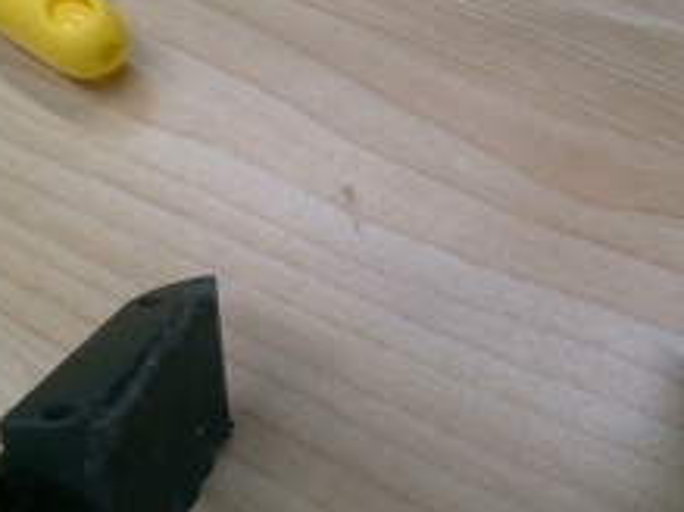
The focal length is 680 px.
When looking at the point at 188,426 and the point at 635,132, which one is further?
the point at 635,132

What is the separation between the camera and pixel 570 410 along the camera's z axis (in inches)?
3.94

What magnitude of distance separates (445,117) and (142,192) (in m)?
0.06

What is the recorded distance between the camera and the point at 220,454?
0.10 m

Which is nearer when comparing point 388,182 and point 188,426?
point 188,426

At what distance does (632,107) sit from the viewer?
128 millimetres

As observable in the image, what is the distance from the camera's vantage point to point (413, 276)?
11.4cm

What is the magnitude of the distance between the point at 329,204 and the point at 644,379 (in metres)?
0.06

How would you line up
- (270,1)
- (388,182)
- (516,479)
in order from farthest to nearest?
(270,1), (388,182), (516,479)

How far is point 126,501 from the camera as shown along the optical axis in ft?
0.21

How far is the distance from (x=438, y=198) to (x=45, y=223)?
7.0 cm

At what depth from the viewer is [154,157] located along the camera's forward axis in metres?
0.13

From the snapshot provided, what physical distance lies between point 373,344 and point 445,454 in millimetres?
21

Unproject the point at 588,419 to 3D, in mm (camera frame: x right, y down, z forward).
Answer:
(37, 25, 99)

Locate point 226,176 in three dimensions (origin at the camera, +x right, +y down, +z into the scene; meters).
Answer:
(-0.021, -0.015, 0.128)

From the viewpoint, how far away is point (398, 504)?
0.316ft

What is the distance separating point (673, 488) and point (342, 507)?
0.157 feet

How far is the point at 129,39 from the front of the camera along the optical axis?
0.15 meters

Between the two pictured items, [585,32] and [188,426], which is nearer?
[188,426]

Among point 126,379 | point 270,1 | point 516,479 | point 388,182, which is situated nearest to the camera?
point 126,379

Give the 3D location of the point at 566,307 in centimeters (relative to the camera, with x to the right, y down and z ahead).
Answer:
(3.7, 0.9, 10.8)

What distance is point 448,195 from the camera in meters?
0.12

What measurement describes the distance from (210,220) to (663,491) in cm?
8.6
